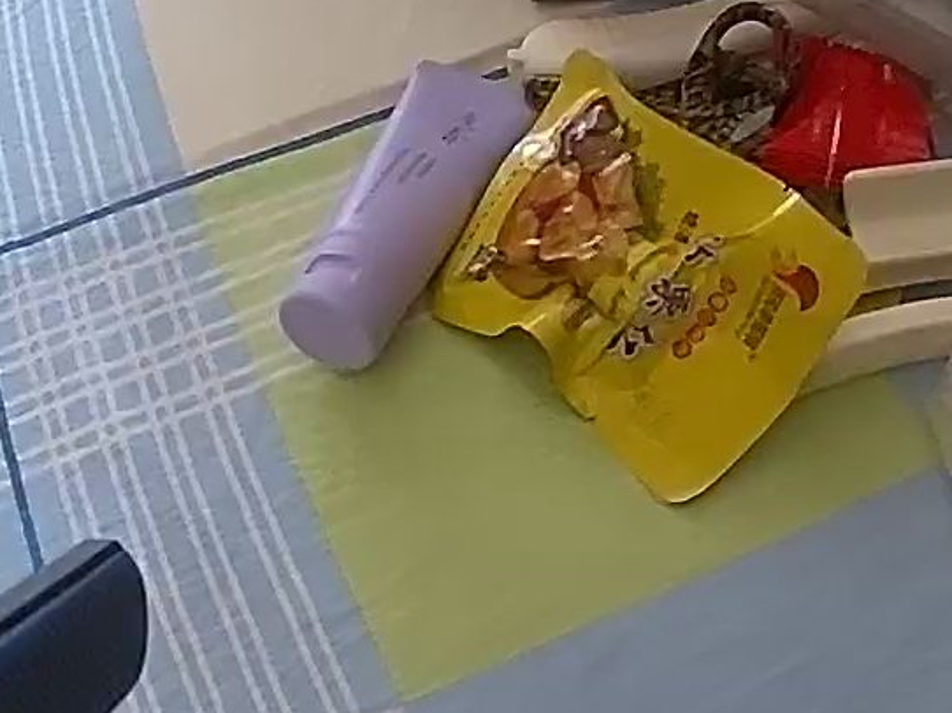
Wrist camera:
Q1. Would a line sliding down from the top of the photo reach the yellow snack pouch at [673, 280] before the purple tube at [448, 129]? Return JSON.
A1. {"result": "no"}

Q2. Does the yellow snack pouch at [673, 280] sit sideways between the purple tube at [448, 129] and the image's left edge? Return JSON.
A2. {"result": "no"}

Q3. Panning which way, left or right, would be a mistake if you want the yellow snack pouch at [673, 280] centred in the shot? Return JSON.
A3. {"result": "left"}

